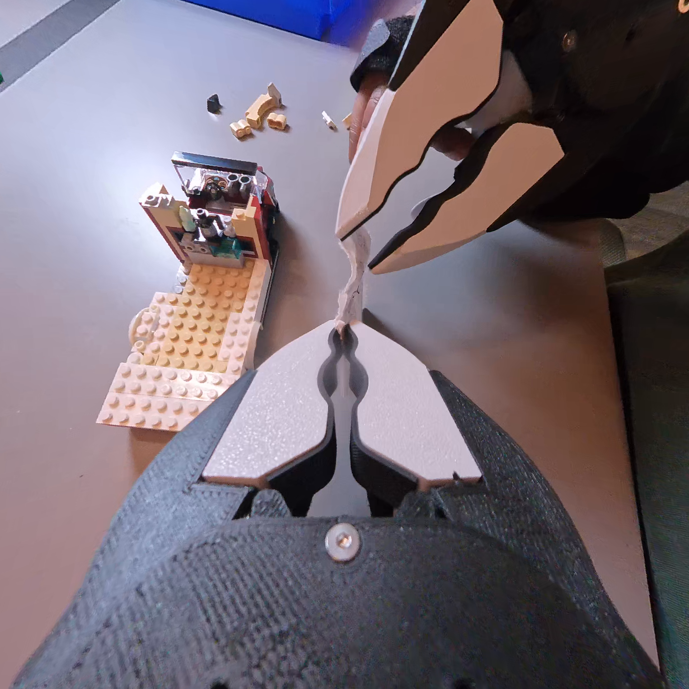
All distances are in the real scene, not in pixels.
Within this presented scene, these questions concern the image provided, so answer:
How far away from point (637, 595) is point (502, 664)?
0.647 feet

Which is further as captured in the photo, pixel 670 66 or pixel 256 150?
pixel 256 150

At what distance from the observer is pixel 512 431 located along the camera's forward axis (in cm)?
18.2

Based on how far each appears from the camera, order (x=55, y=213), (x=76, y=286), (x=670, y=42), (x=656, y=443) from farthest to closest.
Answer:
(x=55, y=213) > (x=76, y=286) > (x=656, y=443) > (x=670, y=42)

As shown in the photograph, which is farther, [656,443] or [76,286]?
[76,286]

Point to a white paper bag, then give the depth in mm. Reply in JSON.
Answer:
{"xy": [353, 287], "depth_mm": 139}

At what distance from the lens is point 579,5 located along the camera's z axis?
0.099 meters

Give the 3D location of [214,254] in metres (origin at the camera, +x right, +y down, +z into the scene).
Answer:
(-0.081, -0.056, 0.179)

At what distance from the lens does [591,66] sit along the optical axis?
0.350 feet

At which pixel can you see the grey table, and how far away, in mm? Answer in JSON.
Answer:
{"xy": [93, 130], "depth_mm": 258}

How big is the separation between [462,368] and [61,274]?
0.283m

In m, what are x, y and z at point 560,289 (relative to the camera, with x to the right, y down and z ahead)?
(0.172, -0.044, 0.230)

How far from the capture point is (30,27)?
1.029 feet

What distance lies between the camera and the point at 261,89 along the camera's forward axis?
30.3 cm

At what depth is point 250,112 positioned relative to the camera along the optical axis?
27.4 centimetres

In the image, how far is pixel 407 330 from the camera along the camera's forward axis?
205 millimetres

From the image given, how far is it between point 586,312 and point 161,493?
0.283 metres

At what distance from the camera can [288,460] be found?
6.7cm

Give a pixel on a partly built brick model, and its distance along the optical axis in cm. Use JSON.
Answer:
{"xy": [193, 298], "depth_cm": 18.0}

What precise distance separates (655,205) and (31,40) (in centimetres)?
223.1
